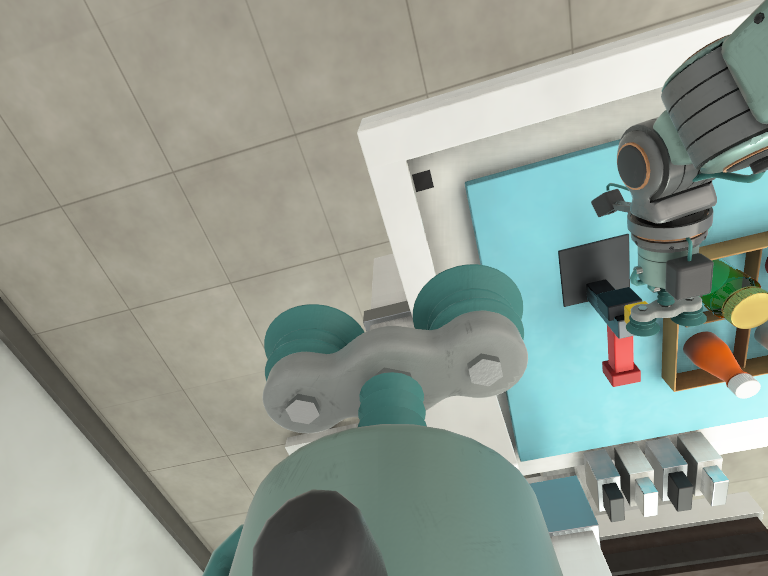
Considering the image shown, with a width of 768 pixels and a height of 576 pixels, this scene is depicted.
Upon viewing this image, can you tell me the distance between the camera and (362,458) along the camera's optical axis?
61 millimetres

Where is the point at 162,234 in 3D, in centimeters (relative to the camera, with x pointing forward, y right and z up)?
(160.6, -82.2, 19.9)

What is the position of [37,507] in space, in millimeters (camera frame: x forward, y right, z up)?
(1712, -1371, -869)

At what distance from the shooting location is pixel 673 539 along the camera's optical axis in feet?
4.95

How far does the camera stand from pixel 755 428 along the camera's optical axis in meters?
0.84

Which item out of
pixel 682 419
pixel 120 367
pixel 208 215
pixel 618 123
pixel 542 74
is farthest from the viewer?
pixel 120 367

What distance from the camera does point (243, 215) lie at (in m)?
1.57

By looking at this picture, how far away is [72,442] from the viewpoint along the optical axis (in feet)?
6.32

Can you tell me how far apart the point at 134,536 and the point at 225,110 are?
6.768ft

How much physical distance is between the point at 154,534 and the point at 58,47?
2.23m

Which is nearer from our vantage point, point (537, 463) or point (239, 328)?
point (537, 463)

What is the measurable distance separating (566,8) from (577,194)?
99.4 centimetres

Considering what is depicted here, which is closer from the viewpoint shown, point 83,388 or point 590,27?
point 590,27

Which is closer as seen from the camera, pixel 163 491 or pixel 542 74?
pixel 542 74

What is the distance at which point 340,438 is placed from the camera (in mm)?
65

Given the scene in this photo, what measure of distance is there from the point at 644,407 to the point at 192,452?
2.09 metres

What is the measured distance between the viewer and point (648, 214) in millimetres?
399

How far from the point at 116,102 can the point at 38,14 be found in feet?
0.94

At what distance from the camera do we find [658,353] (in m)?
0.72

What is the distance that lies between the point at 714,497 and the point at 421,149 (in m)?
0.82

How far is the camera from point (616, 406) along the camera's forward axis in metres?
0.78

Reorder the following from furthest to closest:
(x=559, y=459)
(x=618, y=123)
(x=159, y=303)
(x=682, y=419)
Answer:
1. (x=159, y=303)
2. (x=559, y=459)
3. (x=682, y=419)
4. (x=618, y=123)

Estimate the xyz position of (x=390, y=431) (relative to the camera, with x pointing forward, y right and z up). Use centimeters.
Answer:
(6.5, 0.1, -2.2)
